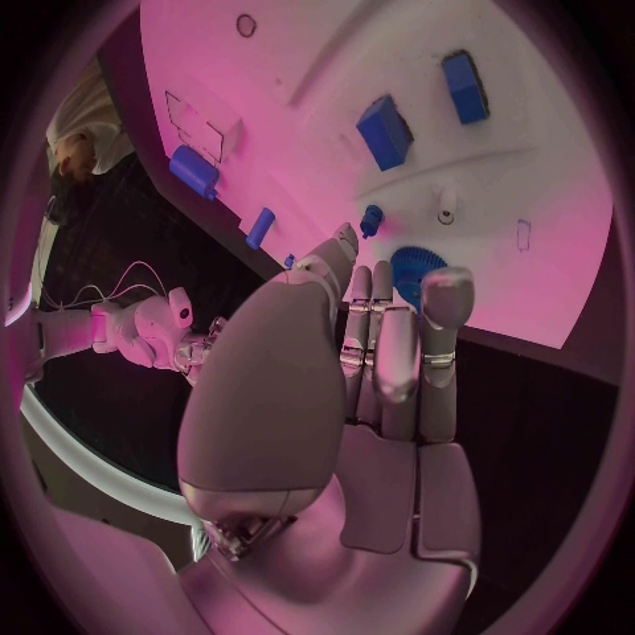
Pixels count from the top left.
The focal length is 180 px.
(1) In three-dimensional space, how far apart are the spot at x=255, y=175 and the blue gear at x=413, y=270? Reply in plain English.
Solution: In the real scene, the spot at x=255, y=175 and the blue gear at x=413, y=270 are separated by 6.4 in, point to point.
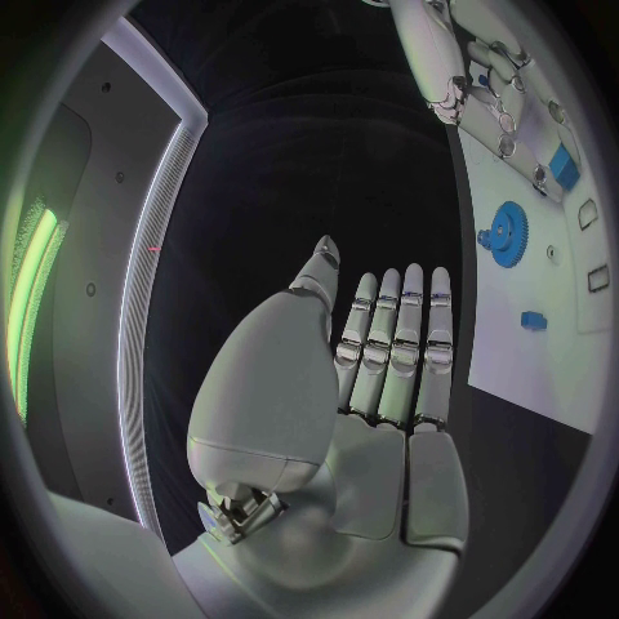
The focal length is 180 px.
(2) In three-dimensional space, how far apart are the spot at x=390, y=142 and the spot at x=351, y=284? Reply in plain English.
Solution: In the real scene, the spot at x=390, y=142 and the spot at x=351, y=284 are separated by 21.0 in, point to point.
